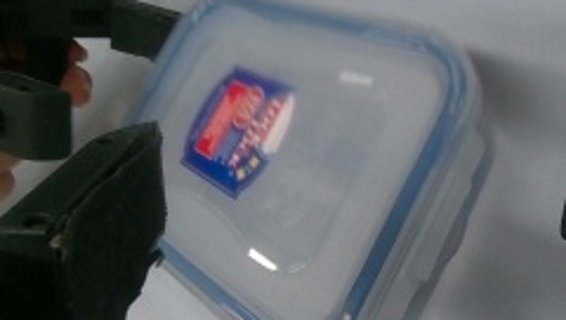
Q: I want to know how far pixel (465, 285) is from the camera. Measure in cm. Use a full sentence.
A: The camera is separated from pixel (465, 285) by 15.3 cm.
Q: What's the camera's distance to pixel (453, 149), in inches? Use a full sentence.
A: The distance between the lens and pixel (453, 149) is 4.6 in.
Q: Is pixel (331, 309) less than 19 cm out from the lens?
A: Yes
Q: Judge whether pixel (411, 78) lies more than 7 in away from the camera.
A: No
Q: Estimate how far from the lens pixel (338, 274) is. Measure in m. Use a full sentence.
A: The camera is separated from pixel (338, 274) by 0.123 m.
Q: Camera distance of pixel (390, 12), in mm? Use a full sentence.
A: The camera is separated from pixel (390, 12) by 204 mm.
